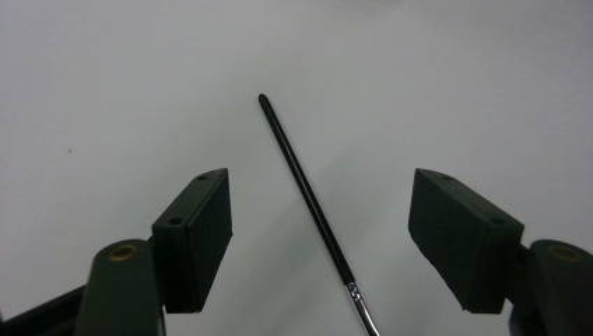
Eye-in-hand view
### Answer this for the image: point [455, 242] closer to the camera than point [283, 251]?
yes

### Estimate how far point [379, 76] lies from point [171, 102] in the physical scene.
0.13 m

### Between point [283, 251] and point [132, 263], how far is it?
0.10 m

